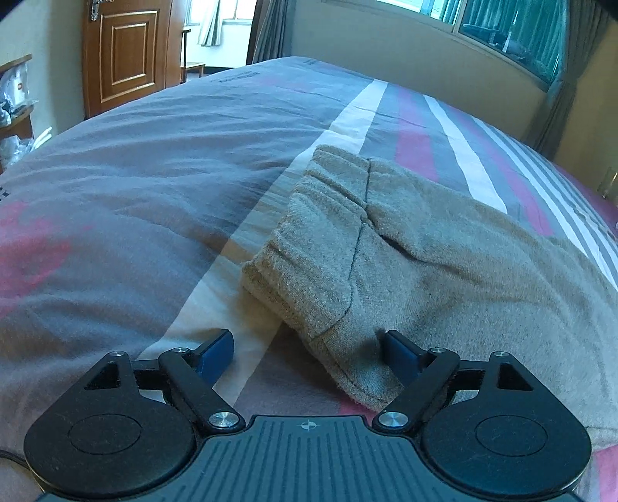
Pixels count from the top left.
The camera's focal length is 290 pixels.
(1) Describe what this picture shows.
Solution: A black two-fingered gripper with blue pads is in front of a rumpled grey garment lying on a bed with a striped grey, white and pink cover, with a wooden door and a curtained window in the background.
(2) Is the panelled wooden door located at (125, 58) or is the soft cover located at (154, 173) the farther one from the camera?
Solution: The more distant is the panelled wooden door.
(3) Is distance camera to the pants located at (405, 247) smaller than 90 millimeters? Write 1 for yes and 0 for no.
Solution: 0
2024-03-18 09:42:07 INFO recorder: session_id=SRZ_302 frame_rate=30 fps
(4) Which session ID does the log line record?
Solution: SRZ_302
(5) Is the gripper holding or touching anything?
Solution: Its right finger appears to touch the grey fabric
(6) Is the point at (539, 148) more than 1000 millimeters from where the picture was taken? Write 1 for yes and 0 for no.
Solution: 1
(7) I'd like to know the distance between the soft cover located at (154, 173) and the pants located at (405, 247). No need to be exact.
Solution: 204 millimeters or so.
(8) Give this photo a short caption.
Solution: Gripper facing grey clothing on a bed
